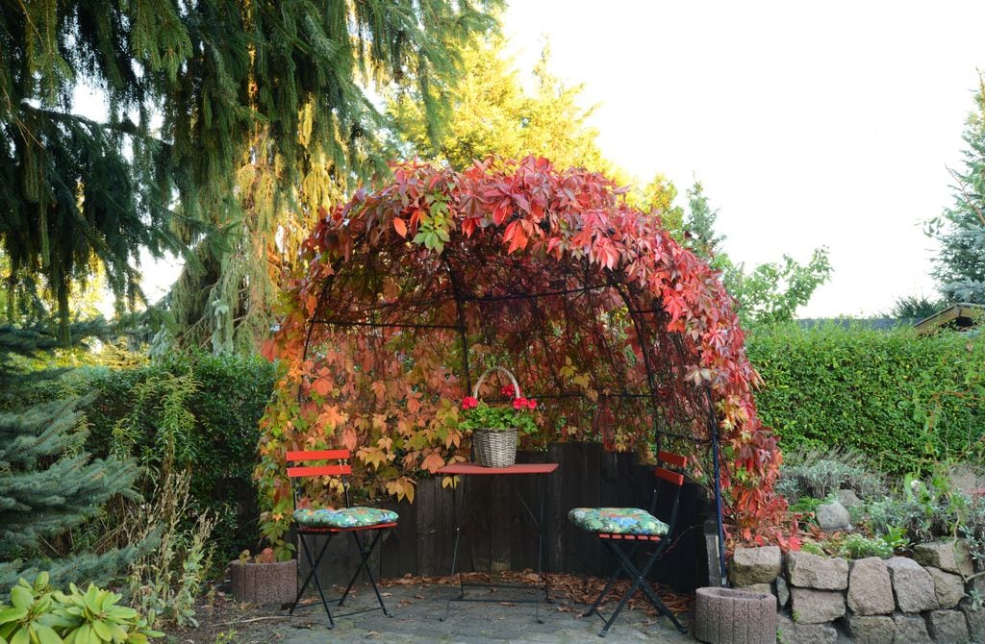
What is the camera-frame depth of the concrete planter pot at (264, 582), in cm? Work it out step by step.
Opposite edges: (230, 583), (298, 582)
Actual span across the line of sight ≈ 39.1 cm
Span in pixels = √((298 - 230)² + (583 - 582)²) = 68 px
Focal length ≈ 810 px
Depth = focal length · actual span / span in pixels = 810 · 39.1 / 68 = 465.8 cm
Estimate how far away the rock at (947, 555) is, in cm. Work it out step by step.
Opposite edges: (912, 549), (974, 567)
Actual span across the line of sight ≈ 33.6 cm
Span in pixels = √((974 - 912)² + (567 - 549)²) = 65 px
Depth = focal length · actual span / span in pixels = 810 · 33.6 / 65 = 418.7 cm
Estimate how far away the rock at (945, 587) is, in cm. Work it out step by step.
Opposite edges: (934, 567), (949, 608)
Actual span across the line of sight ≈ 22.6 cm
Span in pixels = √((949 - 934)² + (608 - 567)²) = 44 px
Depth = focal length · actual span / span in pixels = 810 · 22.6 / 44 = 416.0 cm
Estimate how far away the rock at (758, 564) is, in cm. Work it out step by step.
Opposite edges: (728, 566), (782, 566)
Actual span across the line of sight ≈ 27.9 cm
Span in pixels = 782 - 728 = 54 px
Depth = focal length · actual span / span in pixels = 810 · 27.9 / 54 = 418.5 cm
